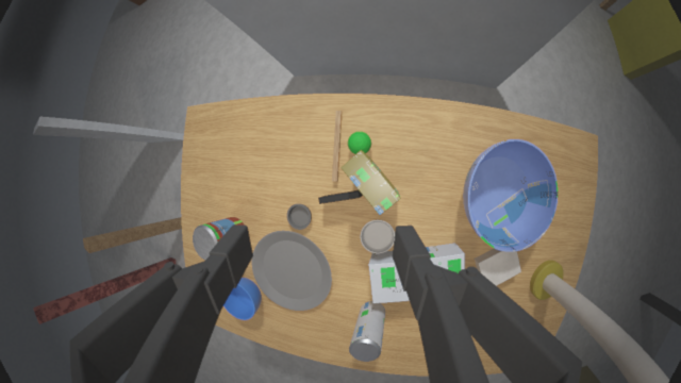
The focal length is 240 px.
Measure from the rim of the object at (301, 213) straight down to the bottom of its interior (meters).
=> 0.010
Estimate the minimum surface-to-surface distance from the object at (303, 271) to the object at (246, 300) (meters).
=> 0.010
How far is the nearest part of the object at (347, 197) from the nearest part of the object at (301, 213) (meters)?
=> 0.035
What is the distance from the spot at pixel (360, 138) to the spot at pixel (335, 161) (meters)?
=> 0.068
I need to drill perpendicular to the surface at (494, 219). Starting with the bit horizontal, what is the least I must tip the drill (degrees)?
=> 90
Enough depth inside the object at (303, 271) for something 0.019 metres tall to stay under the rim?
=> No
